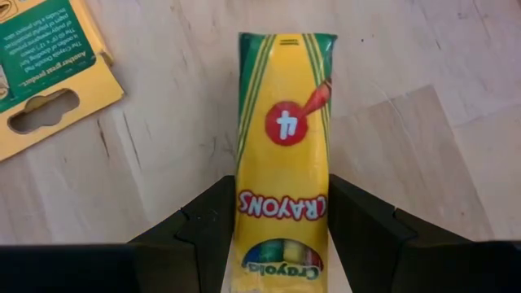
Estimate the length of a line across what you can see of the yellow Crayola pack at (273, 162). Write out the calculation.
True size ≈ 3.1 cm
Edges: (237, 161), (328, 165)
Apparent size = √((328 - 237)² + (165 - 161)²) = 91 px
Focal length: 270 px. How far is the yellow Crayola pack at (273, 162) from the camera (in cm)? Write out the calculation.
Distance from the camera = focal length · true size / apparent size = 270 · 3.1 / 91 = 9.2 cm
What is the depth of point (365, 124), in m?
0.111
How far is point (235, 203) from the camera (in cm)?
9.5
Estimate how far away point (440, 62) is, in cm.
10.9
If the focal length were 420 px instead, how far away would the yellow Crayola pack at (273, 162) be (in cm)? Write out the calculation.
Distance from the camera = focal length · true size / apparent size = 420 · 3.1 / 91 = 14.3 cm
